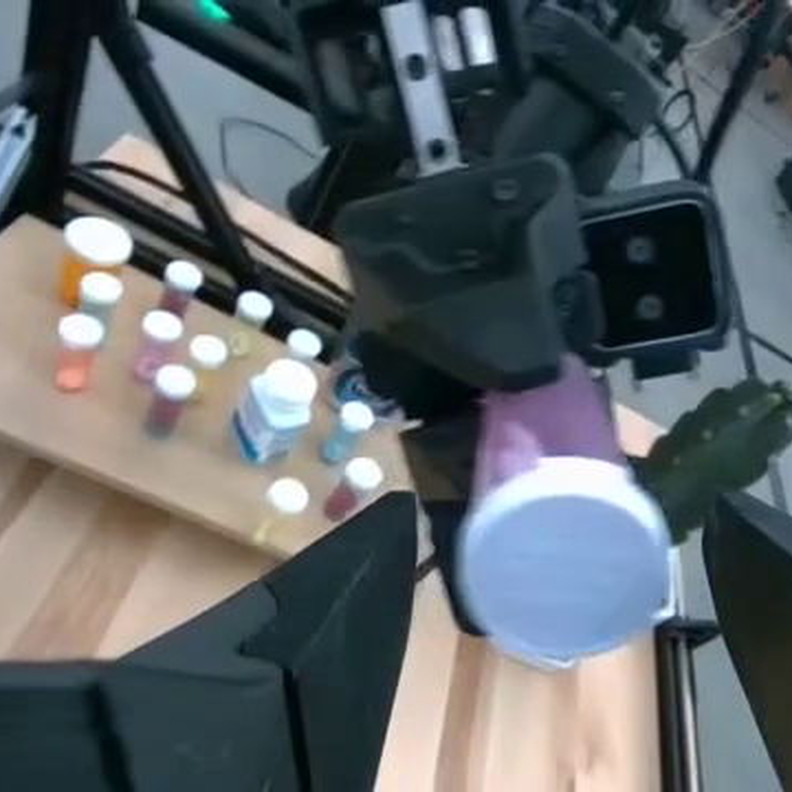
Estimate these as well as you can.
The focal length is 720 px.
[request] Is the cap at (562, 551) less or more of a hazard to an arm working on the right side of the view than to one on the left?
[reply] more
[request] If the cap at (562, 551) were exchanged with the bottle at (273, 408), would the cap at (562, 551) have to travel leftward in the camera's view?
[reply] yes
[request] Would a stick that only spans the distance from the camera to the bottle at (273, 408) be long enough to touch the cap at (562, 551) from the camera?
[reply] yes
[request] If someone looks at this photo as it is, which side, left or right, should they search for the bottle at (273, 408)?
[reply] left
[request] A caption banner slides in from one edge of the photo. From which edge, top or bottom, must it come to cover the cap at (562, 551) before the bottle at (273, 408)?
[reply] bottom
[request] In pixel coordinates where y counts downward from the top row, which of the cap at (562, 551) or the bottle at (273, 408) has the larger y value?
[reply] the cap
